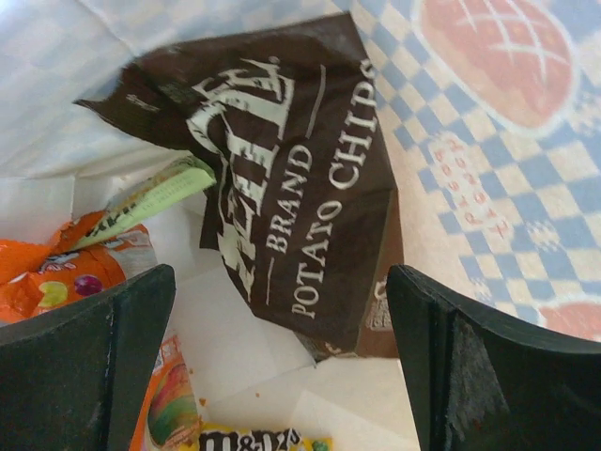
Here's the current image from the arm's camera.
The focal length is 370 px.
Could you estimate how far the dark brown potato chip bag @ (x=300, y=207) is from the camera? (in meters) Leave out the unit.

0.194

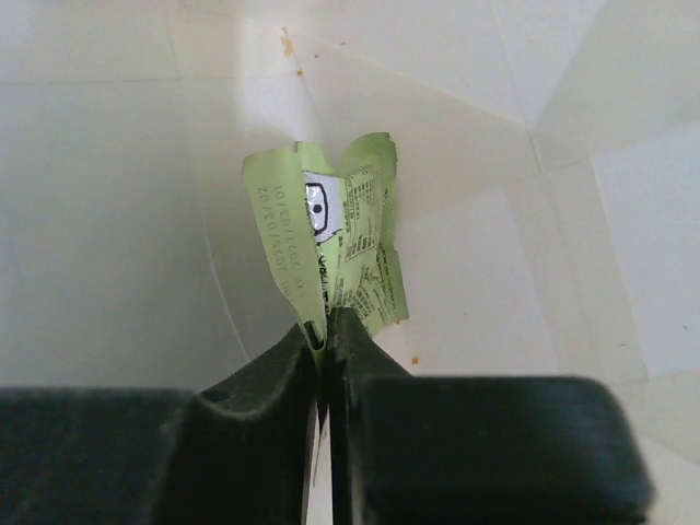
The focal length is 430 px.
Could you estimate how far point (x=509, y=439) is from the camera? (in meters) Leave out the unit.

0.032

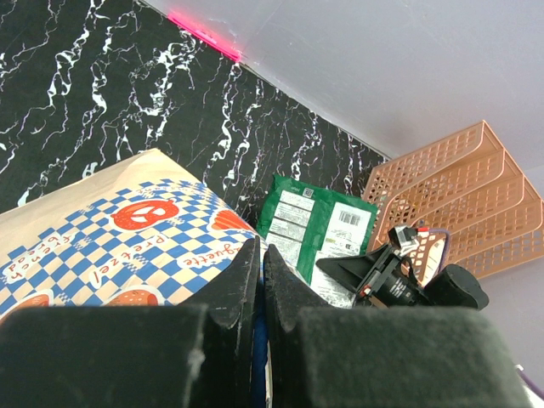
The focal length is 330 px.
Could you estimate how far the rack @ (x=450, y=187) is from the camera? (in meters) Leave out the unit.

0.727

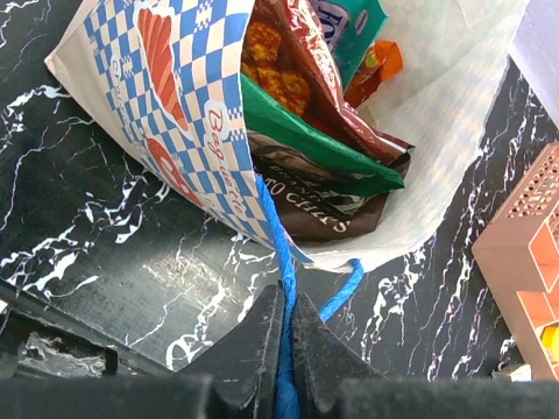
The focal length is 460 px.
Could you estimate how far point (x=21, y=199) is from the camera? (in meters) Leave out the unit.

0.356

